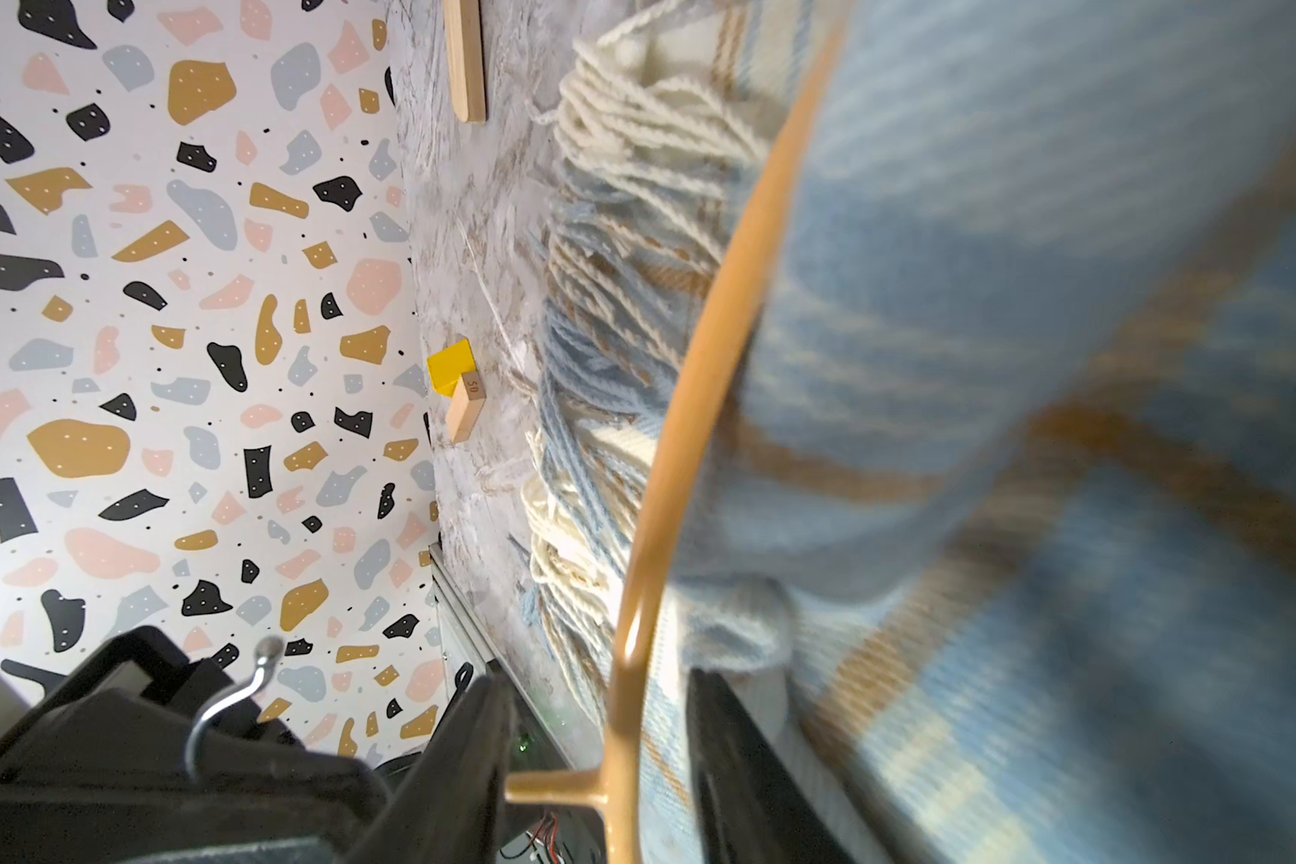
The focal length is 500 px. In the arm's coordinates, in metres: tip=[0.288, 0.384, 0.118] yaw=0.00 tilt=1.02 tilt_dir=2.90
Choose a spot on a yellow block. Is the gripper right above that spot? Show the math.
Yellow block: at (451, 364)
Going straight down, the gripper lands at: (611, 695)
Error right in the picture ~ -0.348 m
Error up in the picture ~ 0.004 m
Picture right, in the arm's axes = (cos(yaw), sin(yaw)) = (cos(0.00), sin(0.00)) = (1.000, 0.000)
Picture up, in the arm's axes = (-sin(yaw), cos(yaw)) = (0.000, 1.000)
Move = error right * picture right + error up * picture up = -0.348 * (1.000, 0.000) + 0.004 * (0.000, 1.000) = (-0.348, 0.004) m
Goal = tip + move = (0.288, 0.384) + (-0.348, 0.004) = (-0.060, 0.388) m
Distance to move = sqrt((-0.348)**2 + 0.004**2) = 0.348 m
Lined up (within 0.02 m)? 0.348 >= 0.02, so no
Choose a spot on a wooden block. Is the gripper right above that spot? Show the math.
Wooden block: at (466, 415)
Going straight down, the gripper lands at: (611, 695)
Error right in the picture ~ -0.332 m
Error up in the picture ~ -0.034 m (as if seen from straight overhead; perspective puts the point's pixel above the landing spot)
Picture right, in the arm's axes = (cos(yaw), sin(yaw)) = (cos(0.00), sin(0.00)) = (1.000, 0.000)
Picture up, in the arm's axes = (-sin(yaw), cos(yaw)) = (0.000, 1.000)
Move = error right * picture right + error up * picture up = -0.332 * (1.000, 0.000) + (-0.034) * (0.000, 1.000) = (-0.332, -0.034) m
Goal = tip + move = (0.288, 0.384) + (-0.332, -0.034) = (-0.044, 0.350) m
Distance to move = sqrt((-0.332)**2 + (-0.034)**2) = 0.334 m
Lined up (within 0.02 m)? 0.334 >= 0.02, so no
